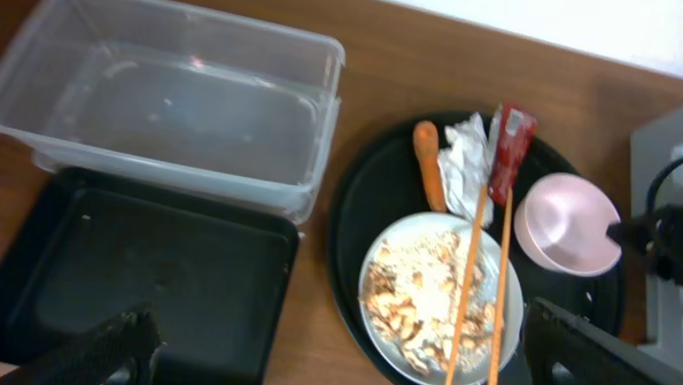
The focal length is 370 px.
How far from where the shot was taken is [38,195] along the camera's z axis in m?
0.381

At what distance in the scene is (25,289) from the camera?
37.9 cm

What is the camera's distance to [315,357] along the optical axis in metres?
0.393

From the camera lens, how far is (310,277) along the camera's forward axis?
42.2cm

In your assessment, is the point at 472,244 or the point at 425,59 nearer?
the point at 472,244

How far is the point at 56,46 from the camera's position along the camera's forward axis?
425 millimetres

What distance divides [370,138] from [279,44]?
16.3 centimetres

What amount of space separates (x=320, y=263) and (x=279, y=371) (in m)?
0.119

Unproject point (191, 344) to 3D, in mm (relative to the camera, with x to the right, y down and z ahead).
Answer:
(-154, 155, 382)

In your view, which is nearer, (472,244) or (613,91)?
(472,244)

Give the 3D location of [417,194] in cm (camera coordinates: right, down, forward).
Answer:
(9.6, 0.3, 47.1)

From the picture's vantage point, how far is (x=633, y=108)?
0.573 m

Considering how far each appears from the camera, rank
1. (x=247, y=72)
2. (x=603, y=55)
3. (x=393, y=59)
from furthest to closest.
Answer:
(x=603, y=55) → (x=393, y=59) → (x=247, y=72)

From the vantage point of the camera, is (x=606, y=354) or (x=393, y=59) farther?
(x=393, y=59)

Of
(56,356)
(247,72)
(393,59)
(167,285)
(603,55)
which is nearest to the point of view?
(56,356)

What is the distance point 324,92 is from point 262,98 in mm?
83

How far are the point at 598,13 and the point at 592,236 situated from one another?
33.8 centimetres

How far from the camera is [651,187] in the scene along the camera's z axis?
18.39 inches

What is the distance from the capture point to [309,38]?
0.432 m

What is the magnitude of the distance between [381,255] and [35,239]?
36.4cm

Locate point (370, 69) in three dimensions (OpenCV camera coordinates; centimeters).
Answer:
(4.2, -17.8, 53.8)

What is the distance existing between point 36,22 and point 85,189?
7.25 inches

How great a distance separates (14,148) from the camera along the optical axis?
1.420ft
